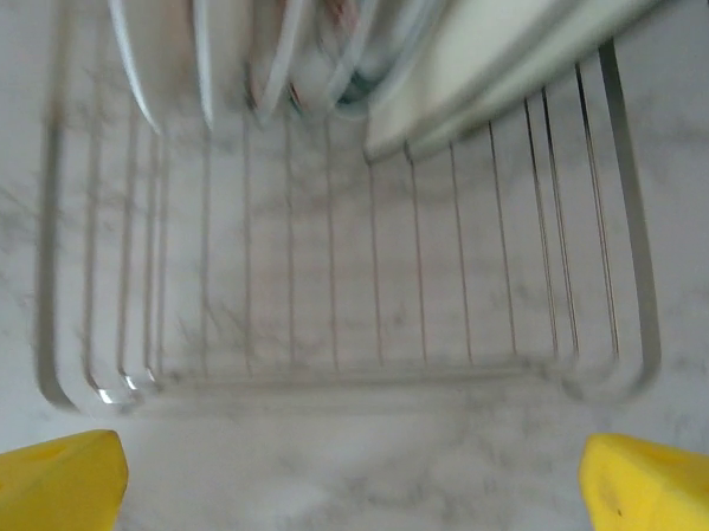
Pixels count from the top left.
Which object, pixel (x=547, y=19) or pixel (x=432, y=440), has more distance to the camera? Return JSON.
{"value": "pixel (x=432, y=440)"}

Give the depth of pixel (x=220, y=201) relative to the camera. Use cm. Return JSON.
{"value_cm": 36.2}

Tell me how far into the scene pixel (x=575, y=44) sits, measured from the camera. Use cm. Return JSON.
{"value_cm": 21.1}

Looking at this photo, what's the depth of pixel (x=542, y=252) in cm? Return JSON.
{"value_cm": 34.9}

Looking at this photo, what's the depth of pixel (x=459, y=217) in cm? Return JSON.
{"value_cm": 35.6}

